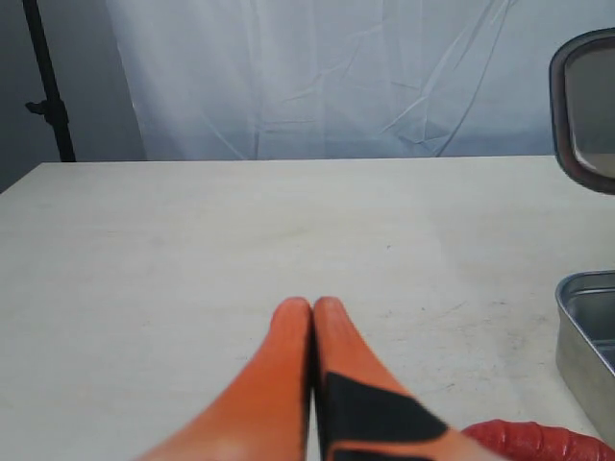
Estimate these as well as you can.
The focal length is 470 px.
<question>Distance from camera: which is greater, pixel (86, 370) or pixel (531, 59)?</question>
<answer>pixel (531, 59)</answer>
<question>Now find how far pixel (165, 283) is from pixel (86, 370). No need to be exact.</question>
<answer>108 mm</answer>
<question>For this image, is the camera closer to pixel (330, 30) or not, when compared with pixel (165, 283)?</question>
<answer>no</answer>
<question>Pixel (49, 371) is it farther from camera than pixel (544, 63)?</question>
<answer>no</answer>
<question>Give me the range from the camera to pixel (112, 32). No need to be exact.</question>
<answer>670 mm</answer>
